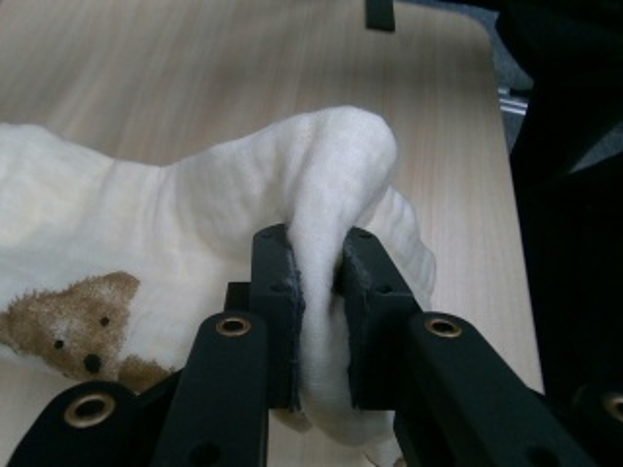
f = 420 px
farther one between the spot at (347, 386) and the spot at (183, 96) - The spot at (183, 96).
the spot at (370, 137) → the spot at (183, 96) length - 17.0 cm.
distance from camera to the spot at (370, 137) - 11.7 cm.
